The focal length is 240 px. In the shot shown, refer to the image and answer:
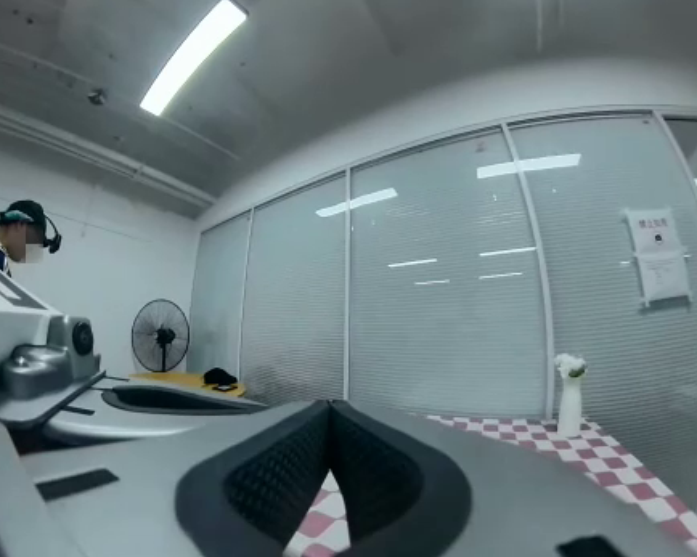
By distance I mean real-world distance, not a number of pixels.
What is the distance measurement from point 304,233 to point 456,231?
109.2 cm

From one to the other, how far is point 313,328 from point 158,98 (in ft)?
7.051

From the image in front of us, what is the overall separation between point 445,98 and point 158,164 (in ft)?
10.043

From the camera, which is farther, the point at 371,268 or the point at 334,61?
the point at 334,61

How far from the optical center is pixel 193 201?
8.273 ft

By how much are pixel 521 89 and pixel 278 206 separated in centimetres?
205.7

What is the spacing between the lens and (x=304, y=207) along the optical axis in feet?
6.169

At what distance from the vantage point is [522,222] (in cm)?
108.6

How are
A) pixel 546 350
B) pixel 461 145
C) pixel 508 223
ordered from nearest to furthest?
pixel 546 350 → pixel 508 223 → pixel 461 145

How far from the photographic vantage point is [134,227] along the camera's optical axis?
85.38 inches

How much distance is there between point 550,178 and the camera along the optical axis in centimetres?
103.0

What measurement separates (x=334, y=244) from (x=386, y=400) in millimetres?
1045

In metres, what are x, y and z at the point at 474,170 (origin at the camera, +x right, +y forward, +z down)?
(0.734, 1.262, -0.624)

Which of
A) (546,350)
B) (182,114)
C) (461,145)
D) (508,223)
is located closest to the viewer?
(546,350)

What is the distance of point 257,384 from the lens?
1.756 meters

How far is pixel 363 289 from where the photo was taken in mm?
1479

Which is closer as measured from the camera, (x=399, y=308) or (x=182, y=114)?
(x=399, y=308)

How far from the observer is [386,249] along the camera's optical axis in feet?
4.787

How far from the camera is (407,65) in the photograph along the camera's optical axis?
1.636 m

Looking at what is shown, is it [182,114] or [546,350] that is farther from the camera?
[182,114]

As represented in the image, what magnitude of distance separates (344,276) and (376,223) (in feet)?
1.308

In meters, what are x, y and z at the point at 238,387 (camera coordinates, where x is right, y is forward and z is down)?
(-0.796, 1.563, 0.796)

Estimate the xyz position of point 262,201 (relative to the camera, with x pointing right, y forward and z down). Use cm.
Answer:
(-81.2, 216.4, -73.9)
